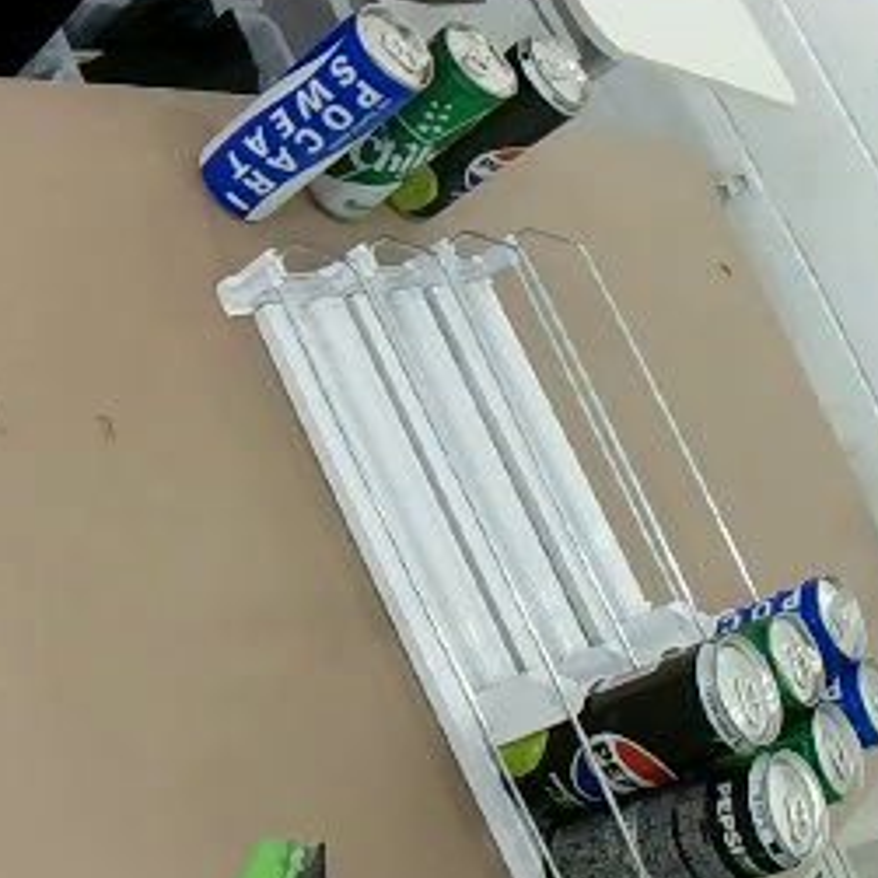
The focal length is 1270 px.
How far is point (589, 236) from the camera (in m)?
0.959
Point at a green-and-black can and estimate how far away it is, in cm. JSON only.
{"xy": [470, 82], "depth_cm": 65.0}
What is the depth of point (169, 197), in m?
0.634
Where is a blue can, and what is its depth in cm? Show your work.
Position in the image: (369, 64)
Opposite edges: (283, 78), (345, 150)
Apparent size = √((345 - 283)² + (150 - 78)²) = 95 px
Physical size ≈ 4.9 cm
Distance from the camera = focal length × physical size / apparent size = 1270 × 4.9 / 95 = 65.5 cm
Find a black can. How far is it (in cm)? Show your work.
Position in the image: (547, 68)
Opposite edges: (438, 210), (573, 45)
Apparent size = √((573 - 438)² + (210 - 45)²) = 213 px
Physical size ≈ 13.1 cm
Distance from the camera = focal length × physical size / apparent size = 1270 × 13.1 / 213 = 78.1 cm
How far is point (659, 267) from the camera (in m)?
1.027
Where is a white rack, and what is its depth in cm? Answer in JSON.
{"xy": [519, 592], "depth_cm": 70.1}
